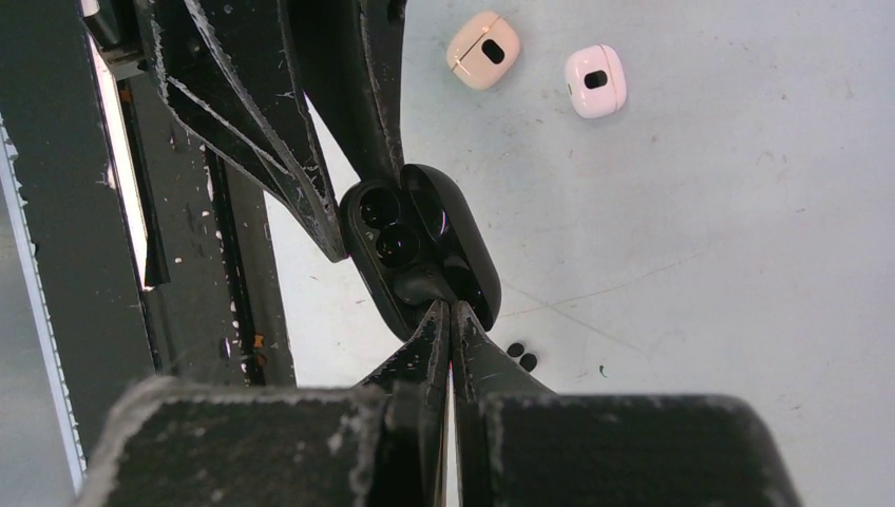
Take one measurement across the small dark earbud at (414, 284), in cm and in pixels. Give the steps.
Actual size ≈ 1.9 cm
Opposite edges: (393, 287), (446, 282)
Size in the image = √((446 - 393)² + (287 - 282)²) = 53 px
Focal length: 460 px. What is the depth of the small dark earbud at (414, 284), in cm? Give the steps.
Distance = focal length × actual size / size in the image = 460 × 1.9 / 53 = 16.5 cm
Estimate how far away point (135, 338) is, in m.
0.320
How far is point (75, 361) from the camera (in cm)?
31.4
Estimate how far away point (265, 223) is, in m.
0.339
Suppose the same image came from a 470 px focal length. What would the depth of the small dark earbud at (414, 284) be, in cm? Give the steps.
Distance = focal length × actual size / size in the image = 470 × 1.9 / 53 = 16.8 cm
